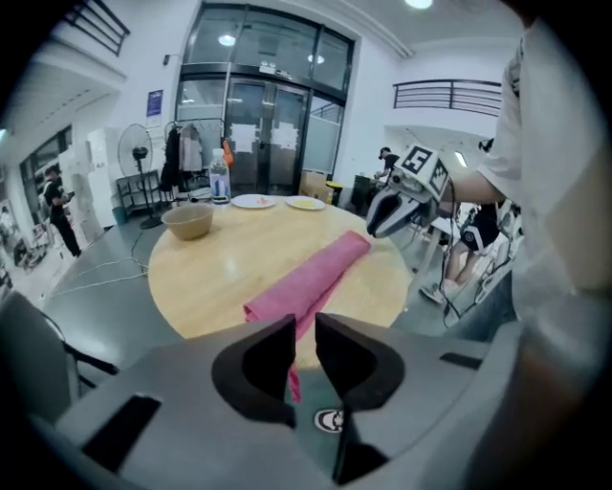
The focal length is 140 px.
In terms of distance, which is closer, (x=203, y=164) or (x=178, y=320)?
(x=178, y=320)

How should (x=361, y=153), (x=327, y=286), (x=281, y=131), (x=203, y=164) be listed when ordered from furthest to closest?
(x=361, y=153)
(x=281, y=131)
(x=203, y=164)
(x=327, y=286)

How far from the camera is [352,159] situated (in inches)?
123.17

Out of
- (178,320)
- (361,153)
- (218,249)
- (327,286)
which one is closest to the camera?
(178,320)

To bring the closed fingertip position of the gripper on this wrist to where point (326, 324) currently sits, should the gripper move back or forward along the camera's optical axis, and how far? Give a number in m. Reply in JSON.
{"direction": "back", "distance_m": 0.024}

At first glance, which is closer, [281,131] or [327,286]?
[327,286]

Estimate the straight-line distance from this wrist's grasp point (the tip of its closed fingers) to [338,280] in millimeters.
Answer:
120

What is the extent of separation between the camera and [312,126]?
9.137ft

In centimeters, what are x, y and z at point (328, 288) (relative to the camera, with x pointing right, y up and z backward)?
(3.5, -6.6, -20.5)

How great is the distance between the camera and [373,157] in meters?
3.121

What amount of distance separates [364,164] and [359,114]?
1223mm

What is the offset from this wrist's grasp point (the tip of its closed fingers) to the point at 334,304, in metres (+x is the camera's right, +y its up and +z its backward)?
(0.031, -0.028, -0.072)

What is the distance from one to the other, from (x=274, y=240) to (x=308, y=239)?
0.243 ft

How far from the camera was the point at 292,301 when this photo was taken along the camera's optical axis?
160 mm

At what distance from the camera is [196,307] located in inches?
5.74

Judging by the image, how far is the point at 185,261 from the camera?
0.674 feet

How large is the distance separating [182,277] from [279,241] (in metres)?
0.189

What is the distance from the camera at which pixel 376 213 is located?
0.276 m

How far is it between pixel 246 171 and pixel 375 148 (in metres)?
3.170

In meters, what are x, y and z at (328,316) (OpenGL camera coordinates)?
(0.017, -0.053, -0.098)

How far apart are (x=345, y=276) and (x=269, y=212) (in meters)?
0.303

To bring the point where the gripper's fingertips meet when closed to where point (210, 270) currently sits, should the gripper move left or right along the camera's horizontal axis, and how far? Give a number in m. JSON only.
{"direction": "left", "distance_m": 0.156}

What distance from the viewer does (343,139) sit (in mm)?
3007

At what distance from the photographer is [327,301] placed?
7.27 inches

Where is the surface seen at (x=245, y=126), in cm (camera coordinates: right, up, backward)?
(-117.6, 232.2, -226.6)

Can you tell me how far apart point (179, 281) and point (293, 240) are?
222 mm

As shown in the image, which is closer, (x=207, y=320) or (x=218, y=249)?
(x=207, y=320)
